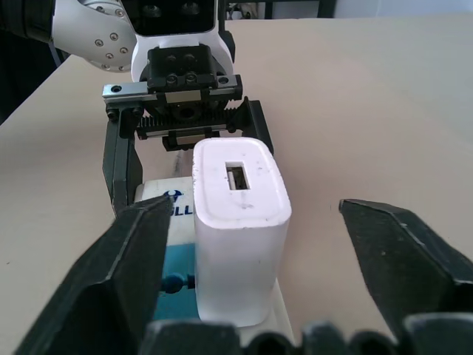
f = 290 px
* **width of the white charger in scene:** 1.0in.
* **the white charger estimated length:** 2.7in.
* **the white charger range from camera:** 3.3in.
